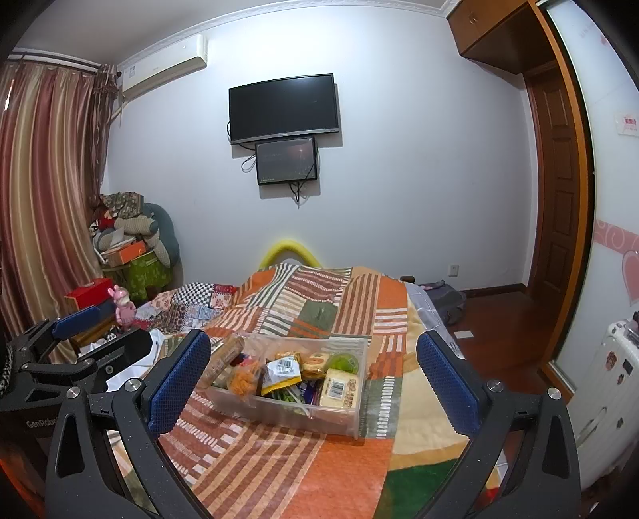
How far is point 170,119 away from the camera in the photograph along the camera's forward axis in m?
1.44

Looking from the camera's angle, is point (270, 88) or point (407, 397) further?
point (270, 88)

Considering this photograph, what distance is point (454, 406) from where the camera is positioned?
75 mm

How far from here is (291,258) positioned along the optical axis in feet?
5.59

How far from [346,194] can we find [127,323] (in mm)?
1488

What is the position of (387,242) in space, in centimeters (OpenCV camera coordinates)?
(52.1, -15.6, 165.6)

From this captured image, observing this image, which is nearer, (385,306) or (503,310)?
(385,306)

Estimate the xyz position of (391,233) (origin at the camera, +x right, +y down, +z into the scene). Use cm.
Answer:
(55.0, -22.1, 163.3)

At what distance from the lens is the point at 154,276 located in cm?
150.4

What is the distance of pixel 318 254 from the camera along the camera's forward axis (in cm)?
171.5

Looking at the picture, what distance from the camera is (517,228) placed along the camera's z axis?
59.84 inches

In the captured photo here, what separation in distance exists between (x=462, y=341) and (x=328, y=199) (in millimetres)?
1261

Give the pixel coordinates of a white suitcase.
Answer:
(607,391)

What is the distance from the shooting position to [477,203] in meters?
1.50

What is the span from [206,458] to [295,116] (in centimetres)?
165.5

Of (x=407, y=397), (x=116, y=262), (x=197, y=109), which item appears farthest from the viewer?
(x=197, y=109)

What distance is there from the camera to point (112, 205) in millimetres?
1484

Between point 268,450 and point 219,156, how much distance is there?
1.73 meters
